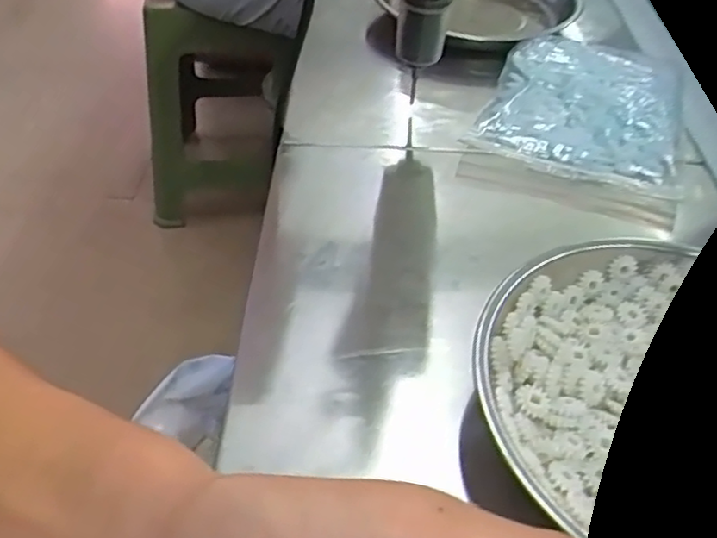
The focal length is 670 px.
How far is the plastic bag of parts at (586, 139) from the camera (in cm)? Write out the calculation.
Edges: (485, 106), (681, 195)
Physical span ≈ 16.1 cm
Span in pixels = √((681 - 485)² + (195 - 106)²) = 215 px
Distance from the camera = focal length × physical span / span in pixels = 670 × 16.1 / 215 = 50.2 cm
